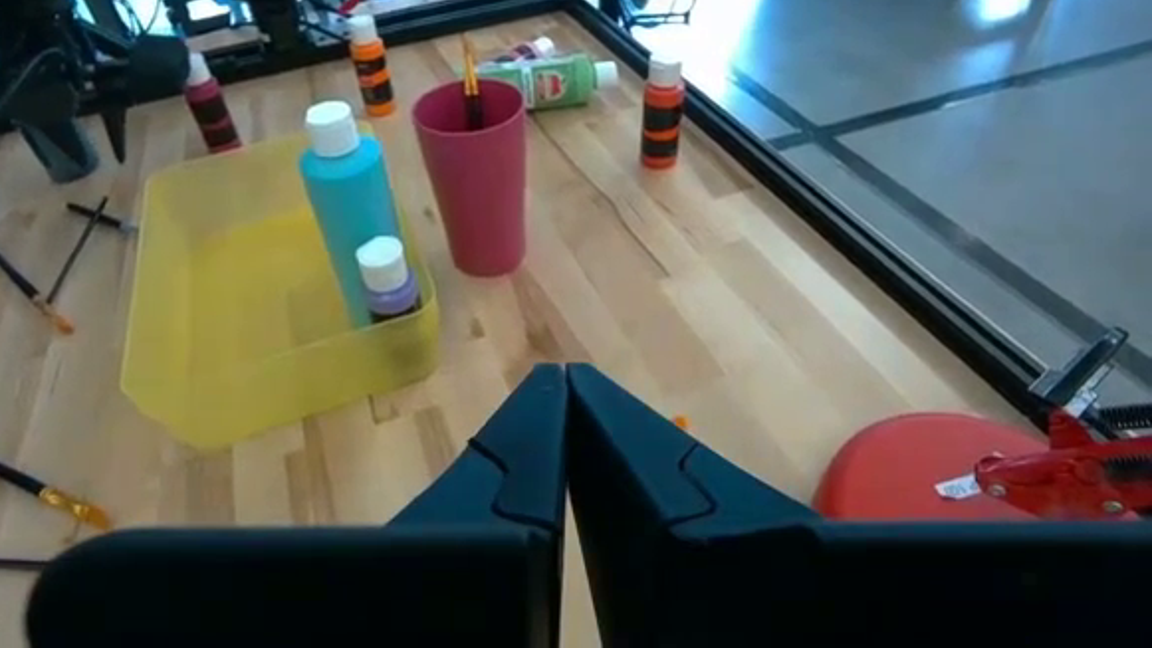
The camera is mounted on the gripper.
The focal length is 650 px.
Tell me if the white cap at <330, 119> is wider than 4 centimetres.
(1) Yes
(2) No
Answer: 2
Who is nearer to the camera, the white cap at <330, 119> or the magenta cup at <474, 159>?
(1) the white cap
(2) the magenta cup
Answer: 1
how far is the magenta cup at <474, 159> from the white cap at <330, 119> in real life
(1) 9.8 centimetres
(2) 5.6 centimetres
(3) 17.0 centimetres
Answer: 1
